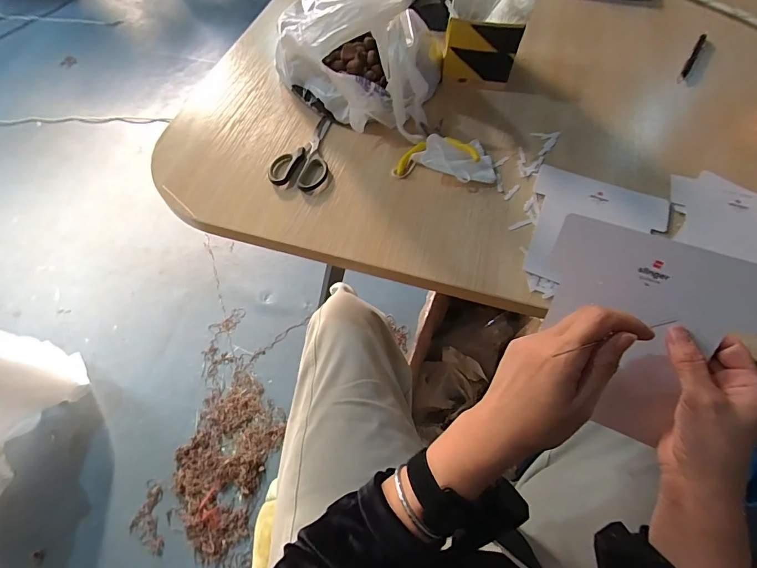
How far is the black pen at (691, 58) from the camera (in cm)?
62.2
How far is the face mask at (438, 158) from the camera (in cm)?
50.7
